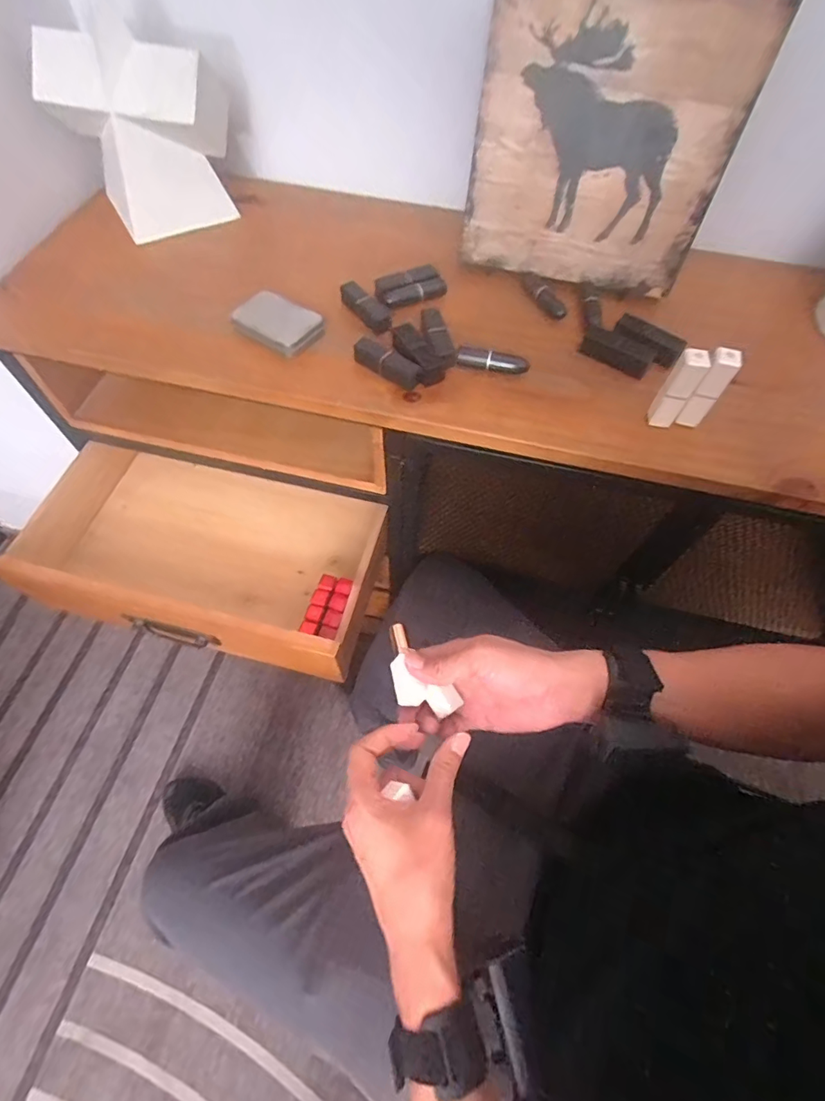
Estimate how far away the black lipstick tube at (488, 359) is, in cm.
51.6
